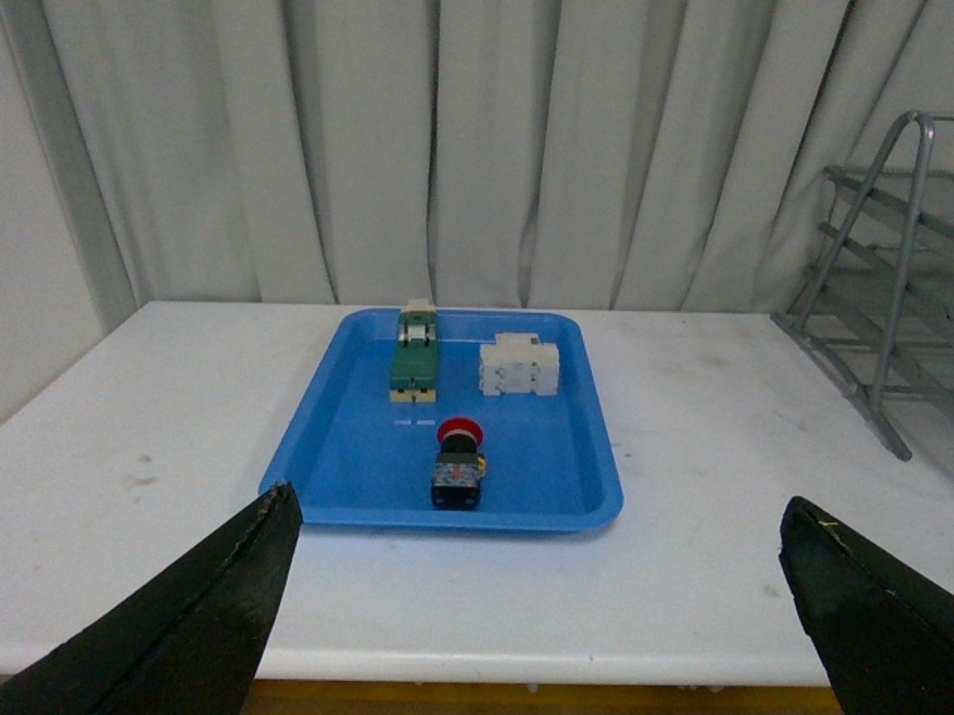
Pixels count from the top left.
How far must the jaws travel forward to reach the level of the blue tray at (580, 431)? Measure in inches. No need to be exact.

The fingertips would draw even with the blue tray at (580, 431) after a forward move of 14 inches.

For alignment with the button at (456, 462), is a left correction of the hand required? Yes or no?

yes

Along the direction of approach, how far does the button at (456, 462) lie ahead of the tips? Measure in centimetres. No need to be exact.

The axial distance from the jaws to the button at (456, 462) is 28 centimetres.

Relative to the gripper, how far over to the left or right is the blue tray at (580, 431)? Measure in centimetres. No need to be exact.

The lateral move that lines the hand up with the blue tray at (580, 431) is 8 centimetres right.

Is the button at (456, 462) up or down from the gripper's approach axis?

For pointing at the button at (456, 462), the required vertical shift in the gripper frame is down.

